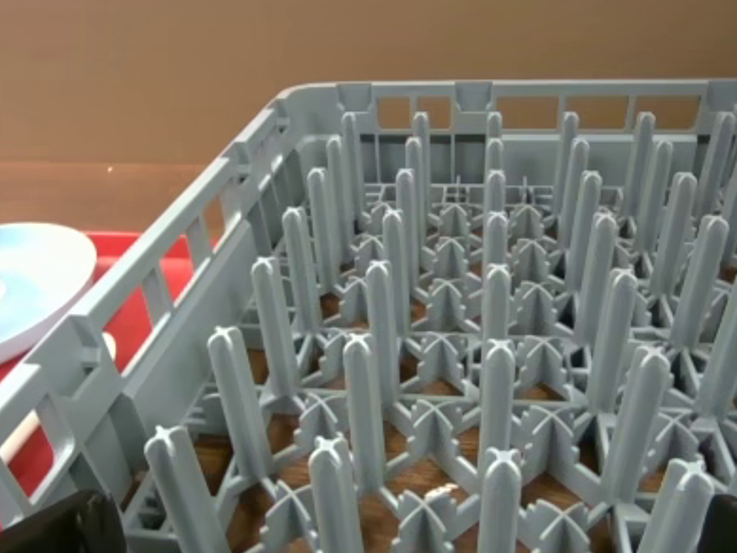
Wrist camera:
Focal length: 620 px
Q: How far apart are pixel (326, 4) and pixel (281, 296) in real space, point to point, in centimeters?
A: 37.2 centimeters.
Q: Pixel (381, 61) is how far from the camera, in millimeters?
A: 576 millimeters.
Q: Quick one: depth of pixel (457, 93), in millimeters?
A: 481 millimeters.
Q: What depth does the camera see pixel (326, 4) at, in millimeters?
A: 561 millimeters.
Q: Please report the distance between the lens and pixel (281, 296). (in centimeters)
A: 28.8 centimeters.
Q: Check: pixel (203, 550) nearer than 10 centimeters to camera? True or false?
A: False.
